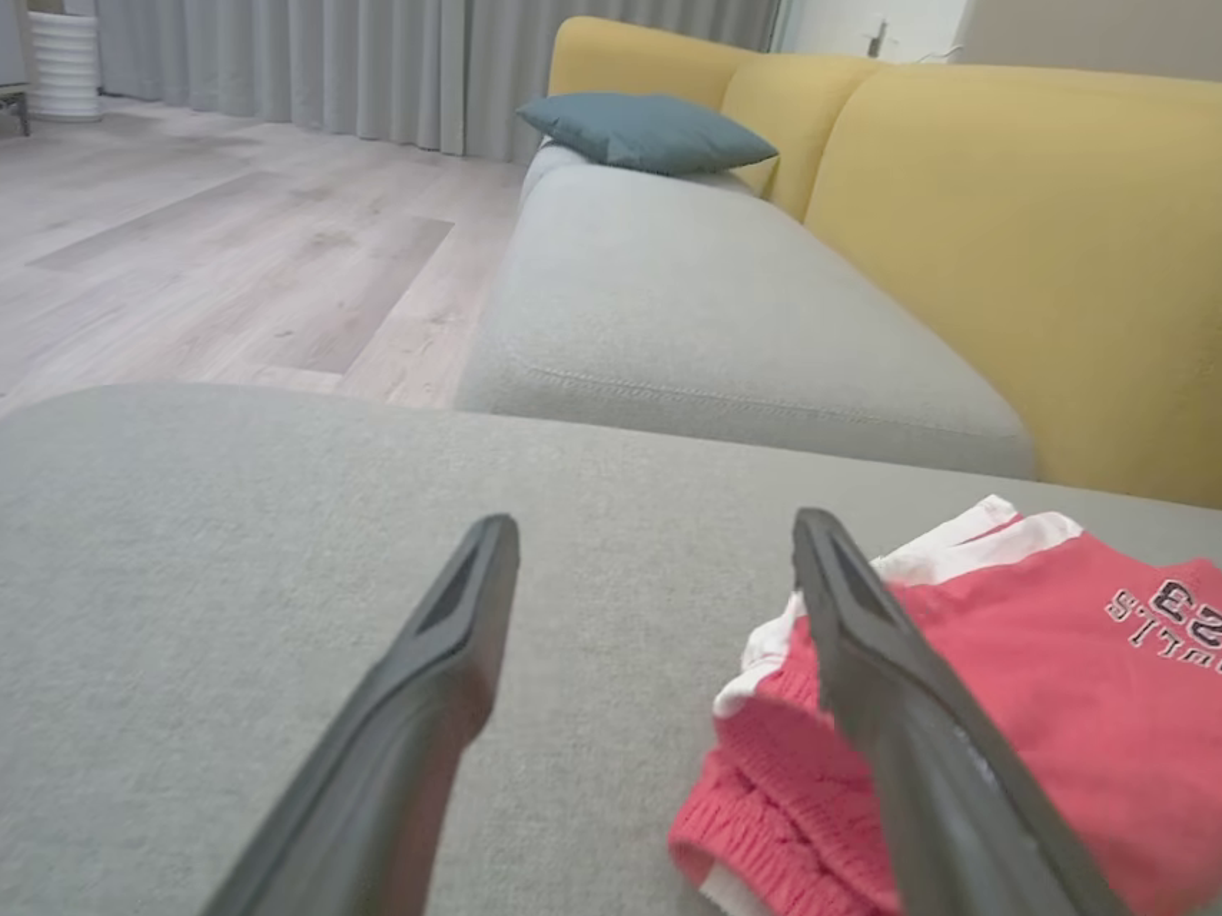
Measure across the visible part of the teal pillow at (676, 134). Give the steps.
Real span ≈ 55.2 cm
Endpoints: (536, 128), (763, 139)
Span in the image = √((763 − 536)² + (139 − 128)²) = 227 px
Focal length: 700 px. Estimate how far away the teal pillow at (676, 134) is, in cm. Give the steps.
Distance from the camera = focal length × real span ÷ span in the image = 700 × 55.2 ÷ 227 = 170.2 cm
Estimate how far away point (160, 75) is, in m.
3.154
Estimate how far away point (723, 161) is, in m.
1.659
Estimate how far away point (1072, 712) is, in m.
0.236
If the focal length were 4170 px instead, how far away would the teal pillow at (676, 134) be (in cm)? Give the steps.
Distance from the camera = focal length × real span ÷ span in the image = 4170 × 55.2 ÷ 227 = 1014.0 cm
